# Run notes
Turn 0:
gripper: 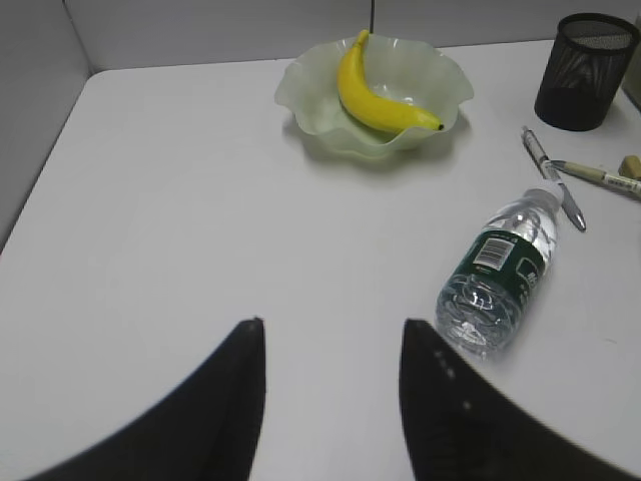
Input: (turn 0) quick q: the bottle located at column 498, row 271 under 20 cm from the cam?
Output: No
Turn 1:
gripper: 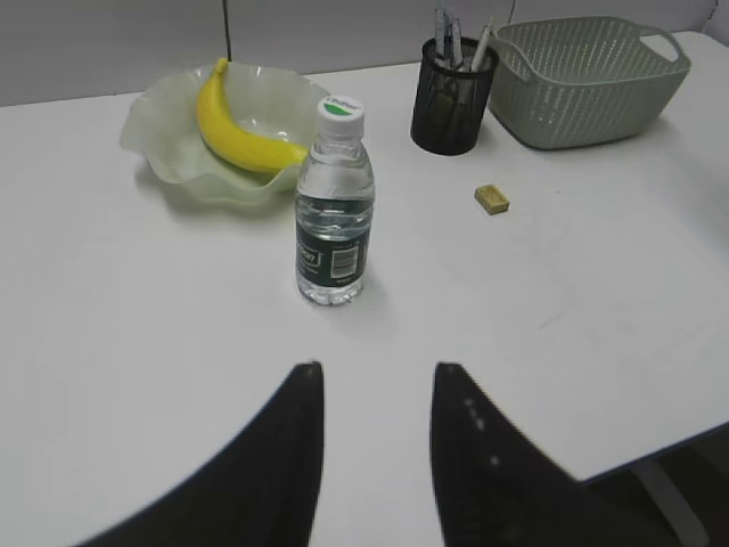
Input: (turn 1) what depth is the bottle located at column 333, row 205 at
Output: 39.0 cm
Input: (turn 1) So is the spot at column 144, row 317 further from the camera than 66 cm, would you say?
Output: No
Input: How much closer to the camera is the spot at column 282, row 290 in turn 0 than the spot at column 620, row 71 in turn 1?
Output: 30.3 cm
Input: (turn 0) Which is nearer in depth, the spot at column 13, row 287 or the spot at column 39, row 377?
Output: The spot at column 39, row 377
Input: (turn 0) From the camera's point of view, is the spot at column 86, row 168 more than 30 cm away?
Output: Yes
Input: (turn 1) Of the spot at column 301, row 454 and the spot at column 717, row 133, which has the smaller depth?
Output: The spot at column 301, row 454
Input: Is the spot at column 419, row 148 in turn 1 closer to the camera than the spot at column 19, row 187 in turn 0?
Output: No
